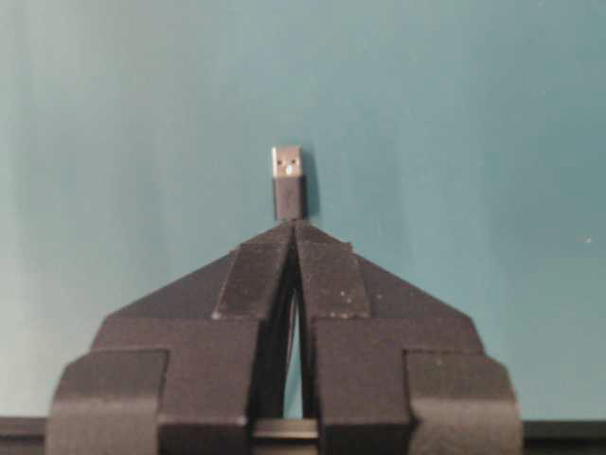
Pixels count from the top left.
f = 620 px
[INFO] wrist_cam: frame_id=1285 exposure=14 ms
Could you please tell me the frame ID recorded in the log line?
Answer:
The recorded frame ID is 1285.
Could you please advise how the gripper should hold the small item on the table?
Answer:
Grip gently by its dark housing
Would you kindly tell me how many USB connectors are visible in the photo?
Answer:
There is one USB connector visible.
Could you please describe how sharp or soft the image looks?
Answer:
Slightly soft and blurry
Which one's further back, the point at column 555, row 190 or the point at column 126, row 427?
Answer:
point at column 555, row 190
